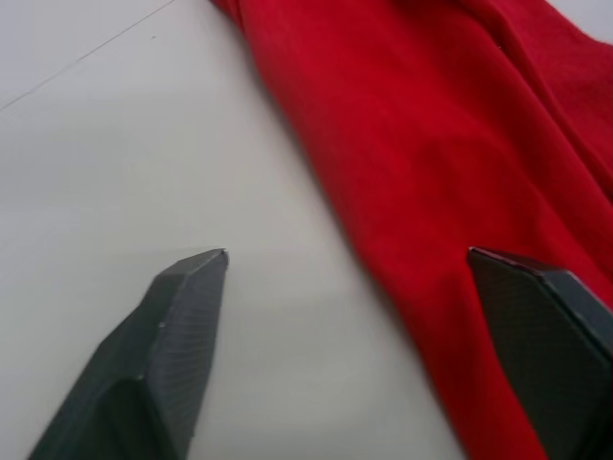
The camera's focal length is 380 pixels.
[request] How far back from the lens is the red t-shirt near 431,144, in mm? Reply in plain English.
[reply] The distance between the lens and the red t-shirt near 431,144 is 124 millimetres.
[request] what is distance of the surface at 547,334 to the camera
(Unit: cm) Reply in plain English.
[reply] Relative to the camera, the surface at 547,334 sits at a depth of 6.7 centimetres.
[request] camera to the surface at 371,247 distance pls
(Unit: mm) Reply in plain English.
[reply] Seen from the camera, the surface at 371,247 lies at a depth of 102 millimetres.
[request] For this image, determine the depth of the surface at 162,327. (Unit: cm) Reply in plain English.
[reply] The depth of the surface at 162,327 is 6.2 centimetres.
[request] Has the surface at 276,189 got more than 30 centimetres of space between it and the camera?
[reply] no
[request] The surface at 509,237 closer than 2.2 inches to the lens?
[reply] no
